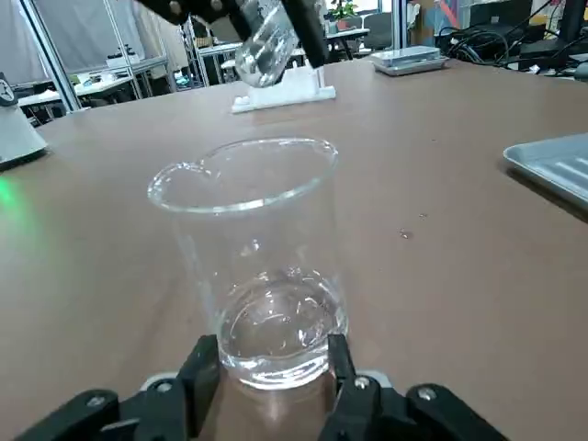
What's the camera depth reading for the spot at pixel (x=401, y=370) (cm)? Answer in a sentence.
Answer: The distance from the camera to the spot at pixel (x=401, y=370) is 16.4 cm.
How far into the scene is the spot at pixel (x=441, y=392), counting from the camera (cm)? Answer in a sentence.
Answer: In this image, the depth of the spot at pixel (x=441, y=392) is roughly 9.8 cm.
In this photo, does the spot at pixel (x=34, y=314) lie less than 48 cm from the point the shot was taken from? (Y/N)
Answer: Y
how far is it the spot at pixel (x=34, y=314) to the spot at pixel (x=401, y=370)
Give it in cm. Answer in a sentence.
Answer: The distance separating the spot at pixel (x=34, y=314) and the spot at pixel (x=401, y=370) is roughly 24.4 cm.
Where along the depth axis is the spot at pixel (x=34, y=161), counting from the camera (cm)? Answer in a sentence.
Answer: The distance between the lens and the spot at pixel (x=34, y=161) is 66.0 cm.
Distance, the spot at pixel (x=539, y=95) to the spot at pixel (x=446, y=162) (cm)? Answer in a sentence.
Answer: The distance from the spot at pixel (x=539, y=95) to the spot at pixel (x=446, y=162) is 29.2 cm.
